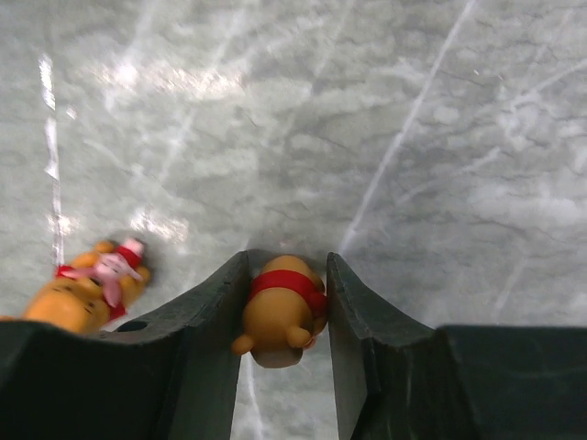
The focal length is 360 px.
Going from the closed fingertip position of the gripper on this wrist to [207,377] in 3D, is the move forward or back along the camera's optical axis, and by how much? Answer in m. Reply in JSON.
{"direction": "back", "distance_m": 0.068}

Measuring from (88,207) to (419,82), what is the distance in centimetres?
14.0

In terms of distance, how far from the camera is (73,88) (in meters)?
0.135

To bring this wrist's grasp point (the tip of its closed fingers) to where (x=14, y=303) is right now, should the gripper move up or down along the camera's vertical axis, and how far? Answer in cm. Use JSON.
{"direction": "down", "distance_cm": 1.8}

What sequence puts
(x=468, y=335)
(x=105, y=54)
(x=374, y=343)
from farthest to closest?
(x=105, y=54)
(x=374, y=343)
(x=468, y=335)

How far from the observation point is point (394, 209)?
0.490 feet

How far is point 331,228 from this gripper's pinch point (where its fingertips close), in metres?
0.023

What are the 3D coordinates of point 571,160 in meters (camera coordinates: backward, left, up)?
(-0.147, -0.112, 0.024)

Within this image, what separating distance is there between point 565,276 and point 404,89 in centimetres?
11.1

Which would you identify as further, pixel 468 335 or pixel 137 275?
pixel 137 275

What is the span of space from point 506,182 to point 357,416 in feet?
0.396

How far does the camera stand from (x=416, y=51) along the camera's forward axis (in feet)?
0.446

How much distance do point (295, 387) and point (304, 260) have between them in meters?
0.062

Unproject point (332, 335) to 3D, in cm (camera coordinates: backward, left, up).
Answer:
(-11.1, -1.0, -3.6)

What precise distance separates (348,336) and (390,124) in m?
0.094

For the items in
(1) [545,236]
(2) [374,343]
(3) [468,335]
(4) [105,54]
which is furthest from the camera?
(1) [545,236]

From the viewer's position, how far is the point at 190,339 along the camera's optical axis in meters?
0.069

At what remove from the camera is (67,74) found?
0.133 m

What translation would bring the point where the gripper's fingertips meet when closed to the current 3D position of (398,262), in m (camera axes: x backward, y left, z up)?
(-0.005, -0.047, -0.001)

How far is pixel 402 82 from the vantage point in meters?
0.138

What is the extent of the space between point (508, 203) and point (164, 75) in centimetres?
14.7

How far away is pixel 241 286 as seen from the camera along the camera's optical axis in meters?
0.122

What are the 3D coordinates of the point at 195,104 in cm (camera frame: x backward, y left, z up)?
(-13.8, 4.0, 4.3)

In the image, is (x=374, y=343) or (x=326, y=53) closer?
(x=374, y=343)

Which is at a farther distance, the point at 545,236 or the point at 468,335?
the point at 545,236

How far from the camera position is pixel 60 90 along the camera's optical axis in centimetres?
13.5

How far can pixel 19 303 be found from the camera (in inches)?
6.01
